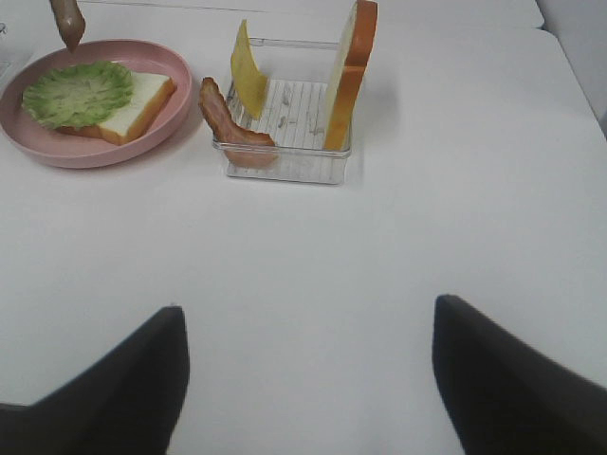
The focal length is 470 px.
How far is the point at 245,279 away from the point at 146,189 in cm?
14.7

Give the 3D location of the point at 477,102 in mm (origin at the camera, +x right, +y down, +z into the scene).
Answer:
(201, -124, 553)

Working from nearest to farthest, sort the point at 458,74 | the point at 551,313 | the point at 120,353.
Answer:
1. the point at 120,353
2. the point at 551,313
3. the point at 458,74

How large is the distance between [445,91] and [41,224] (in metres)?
0.456

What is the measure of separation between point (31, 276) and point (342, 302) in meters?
0.263

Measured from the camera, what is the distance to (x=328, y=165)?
17.83 inches

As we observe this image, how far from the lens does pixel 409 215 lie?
44.6 cm

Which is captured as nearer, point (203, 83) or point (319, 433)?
point (319, 433)

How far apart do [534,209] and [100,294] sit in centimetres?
39.6

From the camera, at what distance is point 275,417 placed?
331mm

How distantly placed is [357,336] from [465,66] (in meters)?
0.395

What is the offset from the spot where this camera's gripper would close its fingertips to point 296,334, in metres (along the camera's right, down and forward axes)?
(-0.006, 0.065, 0.250)

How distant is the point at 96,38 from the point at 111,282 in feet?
1.291

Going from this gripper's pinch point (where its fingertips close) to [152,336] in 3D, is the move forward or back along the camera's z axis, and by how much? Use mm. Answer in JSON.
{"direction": "back", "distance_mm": 22}

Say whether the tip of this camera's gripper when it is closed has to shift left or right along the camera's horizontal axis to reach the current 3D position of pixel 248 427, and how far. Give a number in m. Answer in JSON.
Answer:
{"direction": "left", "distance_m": 0.038}

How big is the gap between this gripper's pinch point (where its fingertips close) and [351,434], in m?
0.238

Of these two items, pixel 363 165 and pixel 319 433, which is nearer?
pixel 319 433

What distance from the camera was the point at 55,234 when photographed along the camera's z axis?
0.432m

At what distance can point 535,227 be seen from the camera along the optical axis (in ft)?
1.437

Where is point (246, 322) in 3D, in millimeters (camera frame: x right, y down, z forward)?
(-46, 89, 376)

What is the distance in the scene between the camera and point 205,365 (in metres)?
0.355

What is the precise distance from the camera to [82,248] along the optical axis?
42.2cm

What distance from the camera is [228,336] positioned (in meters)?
0.369

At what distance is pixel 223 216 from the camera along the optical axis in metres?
0.445

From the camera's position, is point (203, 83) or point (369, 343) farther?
point (203, 83)

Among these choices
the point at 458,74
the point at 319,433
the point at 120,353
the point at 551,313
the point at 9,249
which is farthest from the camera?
the point at 458,74

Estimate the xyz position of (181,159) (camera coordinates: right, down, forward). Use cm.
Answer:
(-12.7, -5.3, 49.5)
